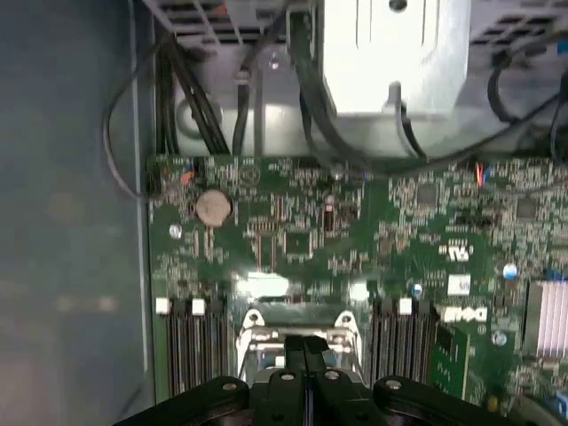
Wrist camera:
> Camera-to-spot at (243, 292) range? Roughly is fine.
212 mm.
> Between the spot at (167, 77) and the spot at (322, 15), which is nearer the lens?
The spot at (322, 15).
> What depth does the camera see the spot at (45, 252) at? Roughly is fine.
121 mm.
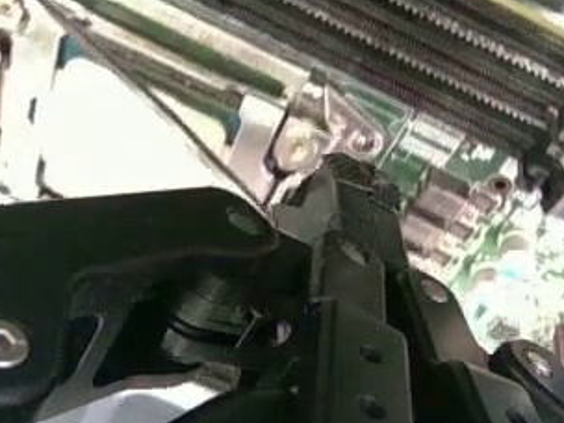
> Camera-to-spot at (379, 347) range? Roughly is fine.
91 mm.
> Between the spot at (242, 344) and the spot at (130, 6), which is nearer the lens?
The spot at (242, 344).
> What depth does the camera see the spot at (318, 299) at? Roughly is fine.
101 mm.
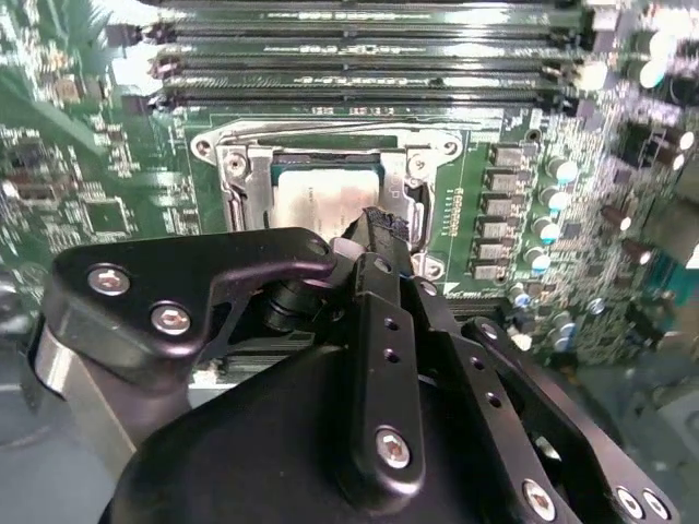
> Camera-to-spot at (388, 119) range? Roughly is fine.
160 mm.
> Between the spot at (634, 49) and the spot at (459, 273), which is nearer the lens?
The spot at (634, 49).
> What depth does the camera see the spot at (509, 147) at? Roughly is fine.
162 mm.
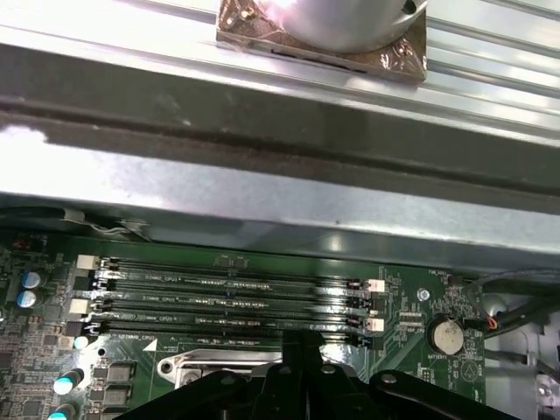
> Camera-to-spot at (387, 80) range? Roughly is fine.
264 mm.
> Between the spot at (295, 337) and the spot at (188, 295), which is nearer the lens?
The spot at (295, 337).
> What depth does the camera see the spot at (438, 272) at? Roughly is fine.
211 mm.
